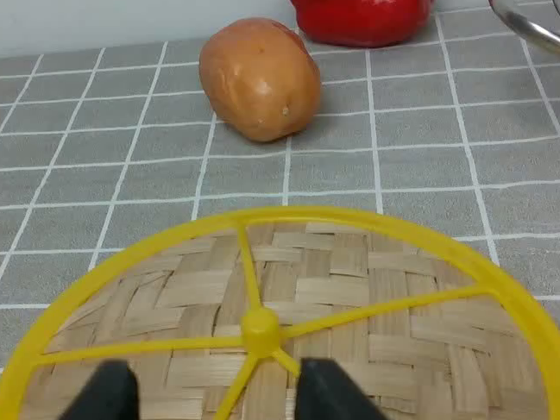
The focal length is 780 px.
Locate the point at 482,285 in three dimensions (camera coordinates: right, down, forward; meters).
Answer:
(0.079, 0.030, 0.317)

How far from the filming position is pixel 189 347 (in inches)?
11.99

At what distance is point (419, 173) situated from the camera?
397 mm

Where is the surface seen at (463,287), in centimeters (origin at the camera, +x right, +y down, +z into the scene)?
(7.2, 3.1, 31.8)

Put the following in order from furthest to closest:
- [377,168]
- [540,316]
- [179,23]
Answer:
[179,23], [377,168], [540,316]

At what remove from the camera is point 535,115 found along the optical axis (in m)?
0.424

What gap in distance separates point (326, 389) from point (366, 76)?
390 mm

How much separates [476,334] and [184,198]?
6.69 inches

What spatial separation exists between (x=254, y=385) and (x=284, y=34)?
0.212m

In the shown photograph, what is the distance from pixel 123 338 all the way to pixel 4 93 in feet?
0.874

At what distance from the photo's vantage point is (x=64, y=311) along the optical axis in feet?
1.107

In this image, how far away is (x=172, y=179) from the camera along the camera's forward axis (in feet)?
1.367

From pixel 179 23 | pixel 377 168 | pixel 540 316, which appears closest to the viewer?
pixel 540 316

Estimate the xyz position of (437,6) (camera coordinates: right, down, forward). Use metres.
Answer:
(0.103, -0.135, 0.536)

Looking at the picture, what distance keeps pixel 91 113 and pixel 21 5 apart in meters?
0.117

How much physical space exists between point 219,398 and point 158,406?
2.3 centimetres

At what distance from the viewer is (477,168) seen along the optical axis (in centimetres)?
39.5

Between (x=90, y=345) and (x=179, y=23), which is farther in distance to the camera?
(x=179, y=23)

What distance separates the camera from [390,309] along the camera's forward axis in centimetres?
31.1

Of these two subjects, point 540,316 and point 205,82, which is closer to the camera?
point 540,316

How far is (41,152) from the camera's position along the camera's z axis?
1.486 feet

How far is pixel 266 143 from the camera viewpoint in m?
0.433

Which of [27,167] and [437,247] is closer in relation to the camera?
[437,247]
